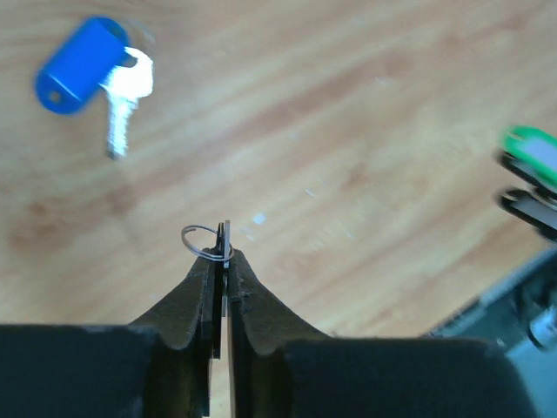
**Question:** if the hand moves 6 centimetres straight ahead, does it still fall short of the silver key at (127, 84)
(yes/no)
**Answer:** yes

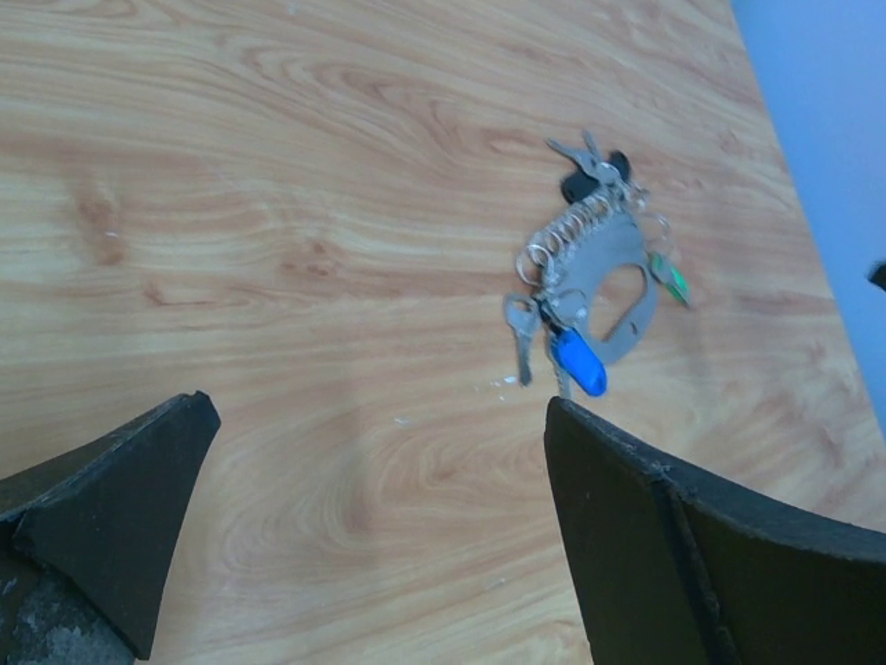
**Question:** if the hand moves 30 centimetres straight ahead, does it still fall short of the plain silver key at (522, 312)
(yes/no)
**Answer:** no

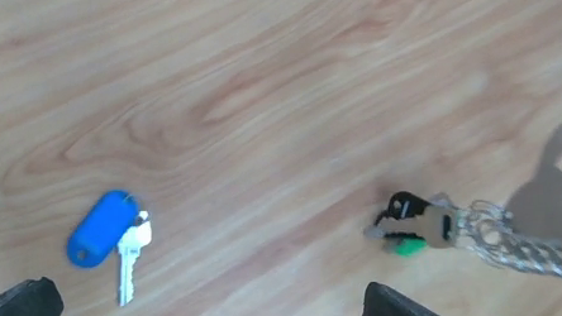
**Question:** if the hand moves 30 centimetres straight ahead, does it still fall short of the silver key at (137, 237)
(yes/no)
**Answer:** no

